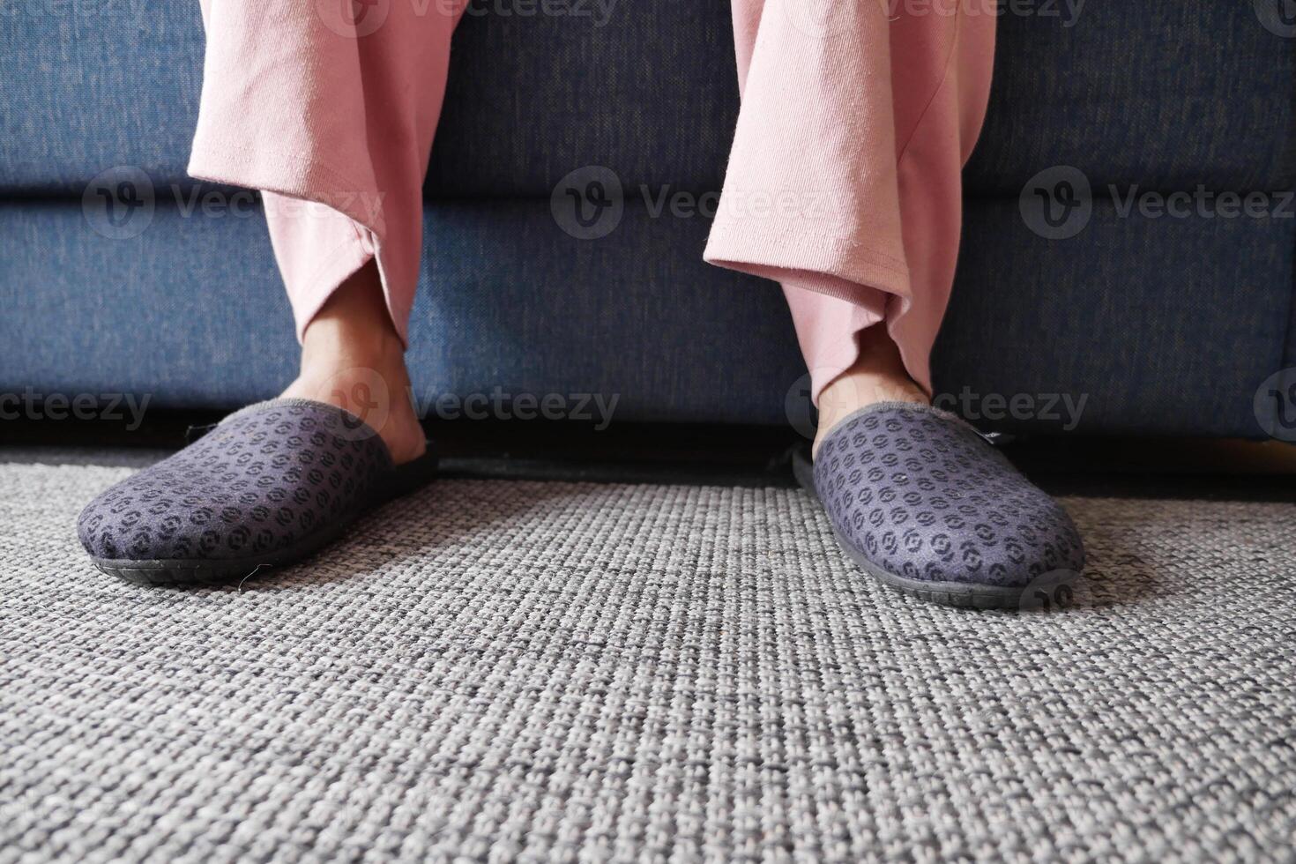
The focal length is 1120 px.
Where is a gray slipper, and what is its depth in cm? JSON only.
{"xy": [245, 495], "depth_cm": 69.9}
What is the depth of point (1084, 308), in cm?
95.6
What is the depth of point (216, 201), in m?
1.020
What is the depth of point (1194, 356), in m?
0.952
